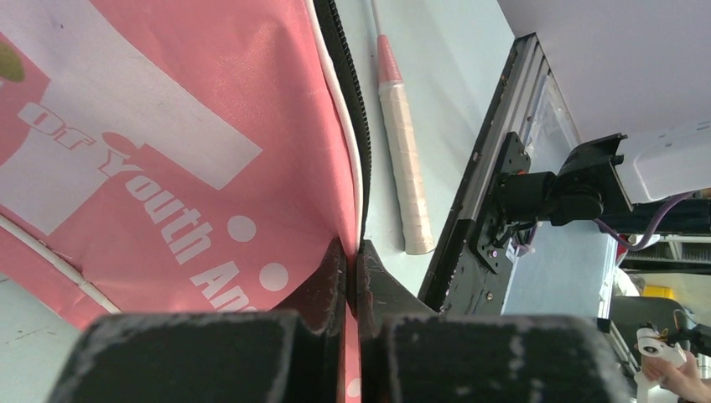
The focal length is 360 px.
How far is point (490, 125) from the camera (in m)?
0.499
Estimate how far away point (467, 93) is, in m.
0.459
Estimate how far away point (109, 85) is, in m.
0.171
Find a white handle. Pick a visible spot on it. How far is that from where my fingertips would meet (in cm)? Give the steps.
Where the fingertips would meet: at (353, 246), depth ≈ 14.9 cm
White handle: at (393, 98), depth ≈ 33.5 cm
Ahead = object depth − fingertip depth = 33.5 − 14.9 = 18.6 cm
Right of the fingertips ≈ 3.5 cm
Down from the fingertips ≈ -11.5 cm
Straight-line distance = √(ahead² + right² + down²) = √(18.6² + 3.5² + (-11.5)²) = 22.1 cm
